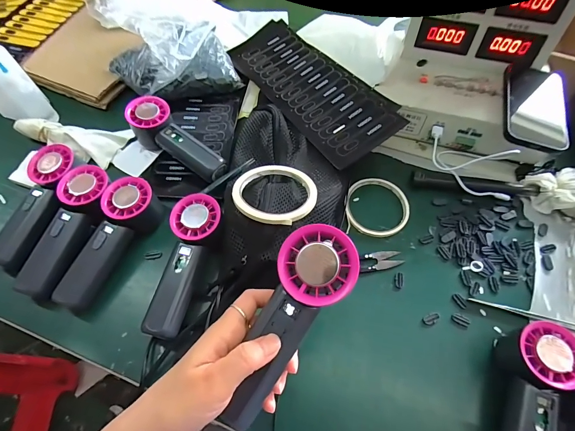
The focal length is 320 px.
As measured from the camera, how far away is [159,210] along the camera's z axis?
0.42 metres

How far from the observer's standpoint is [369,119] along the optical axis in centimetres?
44.1

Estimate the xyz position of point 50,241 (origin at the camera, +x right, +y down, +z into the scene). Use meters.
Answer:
(-0.271, 0.030, 0.370)

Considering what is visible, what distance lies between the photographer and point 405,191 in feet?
1.47

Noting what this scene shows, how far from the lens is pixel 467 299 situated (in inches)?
14.50

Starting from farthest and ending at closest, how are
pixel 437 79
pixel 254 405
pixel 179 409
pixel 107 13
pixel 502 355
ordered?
pixel 437 79
pixel 107 13
pixel 502 355
pixel 254 405
pixel 179 409

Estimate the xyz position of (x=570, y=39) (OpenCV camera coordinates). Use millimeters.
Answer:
(535, -332, 611)

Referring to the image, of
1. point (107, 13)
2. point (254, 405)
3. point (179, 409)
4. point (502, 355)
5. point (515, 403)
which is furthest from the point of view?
point (107, 13)

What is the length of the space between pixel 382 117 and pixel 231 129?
8.84 inches

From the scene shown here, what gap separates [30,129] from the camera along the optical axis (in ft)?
1.55

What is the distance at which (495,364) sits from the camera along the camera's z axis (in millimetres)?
333

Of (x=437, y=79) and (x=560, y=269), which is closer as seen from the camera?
(x=560, y=269)

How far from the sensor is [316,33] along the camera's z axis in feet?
1.76

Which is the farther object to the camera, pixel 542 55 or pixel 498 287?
pixel 542 55

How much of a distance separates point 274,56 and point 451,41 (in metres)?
0.27

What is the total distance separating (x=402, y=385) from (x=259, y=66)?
48.7 cm

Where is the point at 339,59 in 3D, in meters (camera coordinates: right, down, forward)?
(0.081, -0.240, 0.499)

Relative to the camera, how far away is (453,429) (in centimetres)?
31.3

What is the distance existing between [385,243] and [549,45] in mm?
367

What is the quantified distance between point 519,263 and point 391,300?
0.17 metres

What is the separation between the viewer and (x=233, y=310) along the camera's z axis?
0.25m

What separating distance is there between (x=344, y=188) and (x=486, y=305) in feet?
0.70

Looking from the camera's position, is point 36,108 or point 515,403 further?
point 36,108
